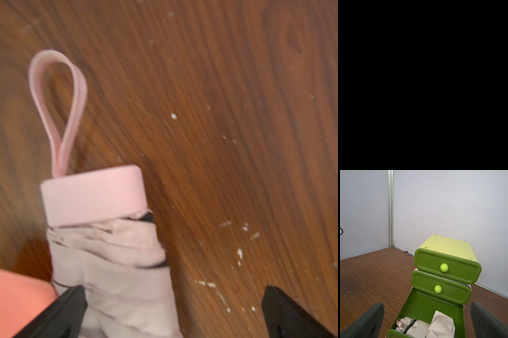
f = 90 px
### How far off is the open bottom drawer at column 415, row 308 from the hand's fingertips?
Roughly 30.7 centimeters.

